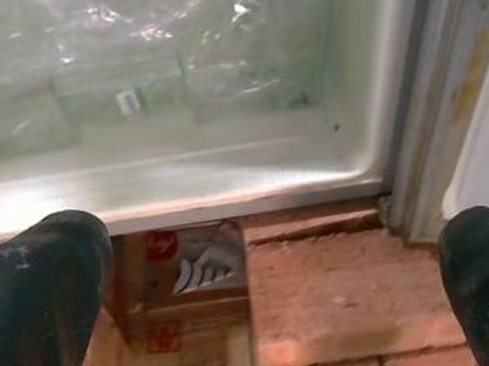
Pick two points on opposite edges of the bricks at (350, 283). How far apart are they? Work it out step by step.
Actual size ≈ 10.1 cm
Edges: (344, 233), (361, 357)
Apparent size = √((361 - 344)² + (357 - 233)²) = 125 px
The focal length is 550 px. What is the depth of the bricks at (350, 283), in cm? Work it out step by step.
Depth = focal length · actual size / apparent size = 550 · 10.1 / 125 = 44.4 cm
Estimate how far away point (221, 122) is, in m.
0.48
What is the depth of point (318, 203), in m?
0.46
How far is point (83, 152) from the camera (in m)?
0.47
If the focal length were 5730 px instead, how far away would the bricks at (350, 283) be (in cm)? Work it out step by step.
Depth = focal length · actual size / apparent size = 5730 · 10.1 / 125 = 463.0 cm
